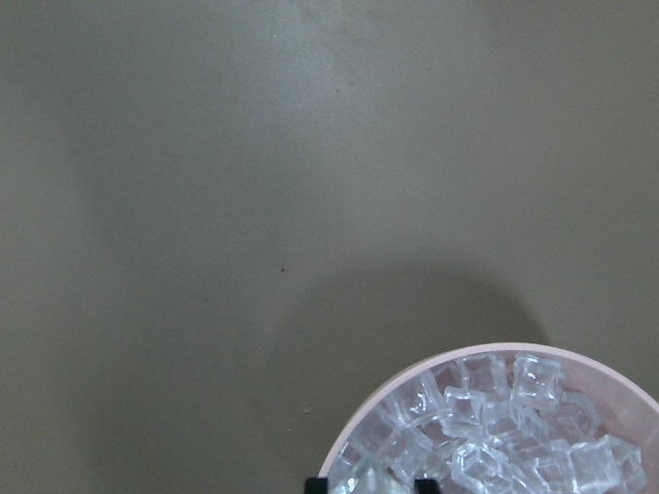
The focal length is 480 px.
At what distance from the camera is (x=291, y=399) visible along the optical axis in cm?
31.6

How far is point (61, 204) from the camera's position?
0.321 meters

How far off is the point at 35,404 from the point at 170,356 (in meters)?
0.093

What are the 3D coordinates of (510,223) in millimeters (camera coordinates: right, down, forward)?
(123, -15, 328)

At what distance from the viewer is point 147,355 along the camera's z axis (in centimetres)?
31.6

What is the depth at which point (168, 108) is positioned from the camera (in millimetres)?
327

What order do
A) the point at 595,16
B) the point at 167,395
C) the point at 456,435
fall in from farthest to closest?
1. the point at 595,16
2. the point at 167,395
3. the point at 456,435

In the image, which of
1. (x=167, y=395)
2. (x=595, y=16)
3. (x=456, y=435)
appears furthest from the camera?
(x=595, y=16)

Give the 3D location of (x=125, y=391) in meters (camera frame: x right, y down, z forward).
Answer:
(-0.136, 0.097, 0.315)

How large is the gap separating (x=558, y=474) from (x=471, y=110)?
0.233m

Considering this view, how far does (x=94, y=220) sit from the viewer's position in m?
0.321

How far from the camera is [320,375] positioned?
318 millimetres

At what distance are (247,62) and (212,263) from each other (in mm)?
142

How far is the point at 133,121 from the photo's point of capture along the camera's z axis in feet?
1.071

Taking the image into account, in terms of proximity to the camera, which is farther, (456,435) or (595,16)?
(595,16)

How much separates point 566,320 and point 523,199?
0.088 meters

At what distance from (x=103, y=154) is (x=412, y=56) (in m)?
0.224

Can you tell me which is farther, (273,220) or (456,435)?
(273,220)

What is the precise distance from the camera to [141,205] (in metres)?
0.323

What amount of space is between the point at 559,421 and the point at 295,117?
24.9 centimetres

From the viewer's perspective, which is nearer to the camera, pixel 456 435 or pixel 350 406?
pixel 456 435

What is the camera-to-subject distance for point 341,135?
0.329 m

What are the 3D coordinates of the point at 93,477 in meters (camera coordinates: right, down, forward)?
(-0.155, 0.152, 0.310)
